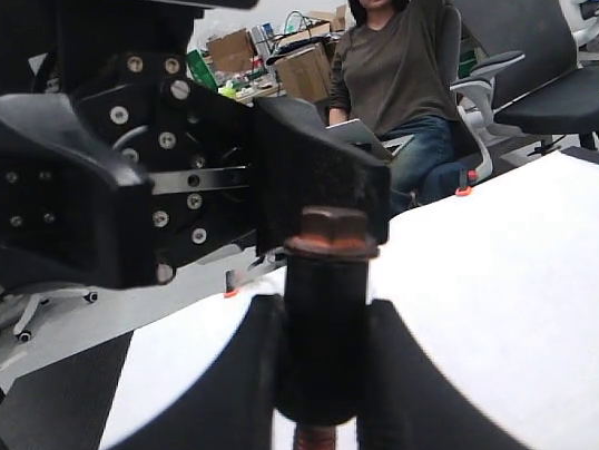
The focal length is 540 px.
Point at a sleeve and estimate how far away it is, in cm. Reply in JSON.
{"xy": [340, 99], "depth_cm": 205.3}
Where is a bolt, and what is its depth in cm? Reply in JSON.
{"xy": [179, 88], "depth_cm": 18.3}
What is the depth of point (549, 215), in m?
0.580
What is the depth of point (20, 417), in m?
0.609
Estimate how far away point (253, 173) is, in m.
0.185
